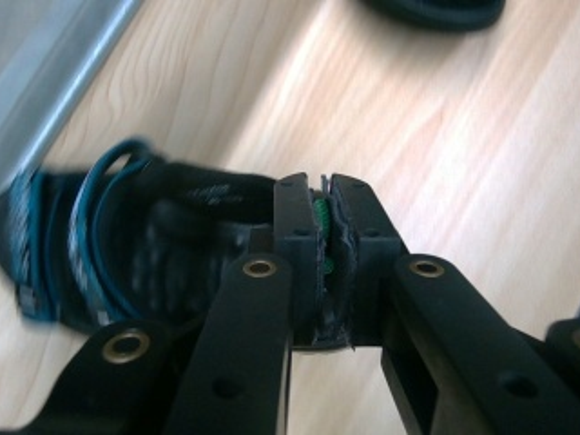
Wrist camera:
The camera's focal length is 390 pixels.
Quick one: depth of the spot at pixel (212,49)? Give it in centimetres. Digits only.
22.0
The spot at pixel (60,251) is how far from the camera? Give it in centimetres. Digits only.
14.5
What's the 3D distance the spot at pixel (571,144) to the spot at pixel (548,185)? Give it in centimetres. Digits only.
2.9
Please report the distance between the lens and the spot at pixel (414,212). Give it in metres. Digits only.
0.216
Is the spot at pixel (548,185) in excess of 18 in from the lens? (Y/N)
N
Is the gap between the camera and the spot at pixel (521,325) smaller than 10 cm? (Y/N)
N
